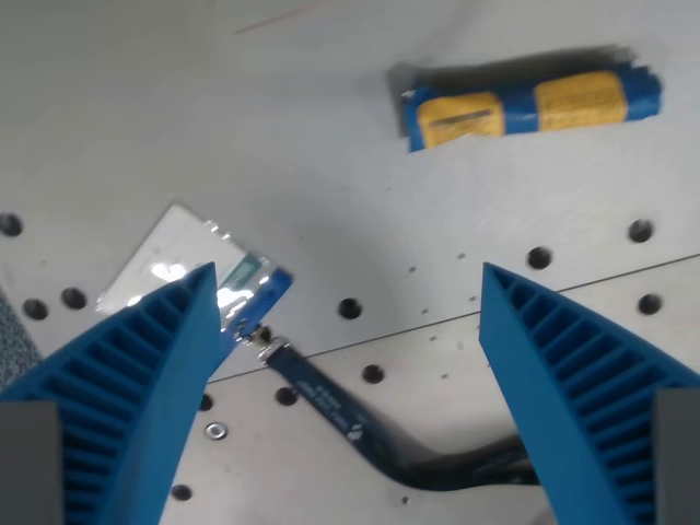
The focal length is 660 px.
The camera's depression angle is 65°.
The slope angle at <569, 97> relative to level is 30°.
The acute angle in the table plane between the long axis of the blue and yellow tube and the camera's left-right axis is 9°.
